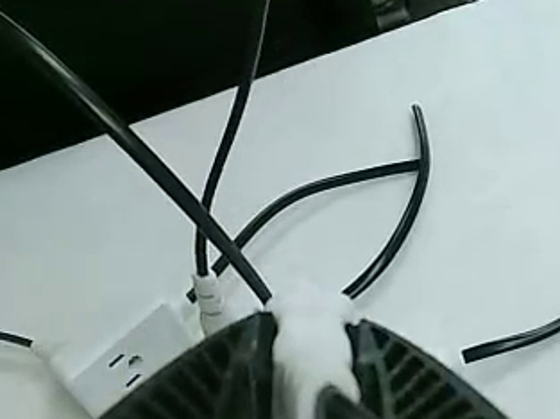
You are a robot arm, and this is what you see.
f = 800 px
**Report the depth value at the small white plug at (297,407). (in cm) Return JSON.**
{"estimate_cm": 11.8}

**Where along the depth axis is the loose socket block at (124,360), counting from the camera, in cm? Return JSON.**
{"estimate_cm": 30.3}

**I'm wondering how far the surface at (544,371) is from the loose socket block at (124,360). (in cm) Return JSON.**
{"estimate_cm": 15.1}

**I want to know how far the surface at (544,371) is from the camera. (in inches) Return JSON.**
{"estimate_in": 10.3}

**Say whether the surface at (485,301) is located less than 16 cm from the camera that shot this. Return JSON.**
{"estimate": false}

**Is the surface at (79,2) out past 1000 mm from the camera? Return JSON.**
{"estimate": false}

